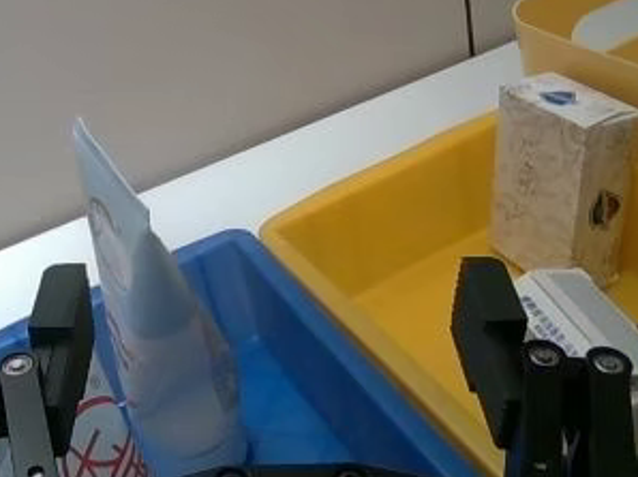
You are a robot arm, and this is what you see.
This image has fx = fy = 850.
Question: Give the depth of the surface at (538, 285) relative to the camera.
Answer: 278 mm

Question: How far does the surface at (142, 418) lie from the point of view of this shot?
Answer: 307 mm

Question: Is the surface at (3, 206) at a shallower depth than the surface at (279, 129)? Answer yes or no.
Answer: yes

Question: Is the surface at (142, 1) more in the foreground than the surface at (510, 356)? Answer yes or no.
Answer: no

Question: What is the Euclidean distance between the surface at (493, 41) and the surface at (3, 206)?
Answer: 421 mm

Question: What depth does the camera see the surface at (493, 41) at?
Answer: 718 mm

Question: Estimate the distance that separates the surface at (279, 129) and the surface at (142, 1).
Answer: 154 mm

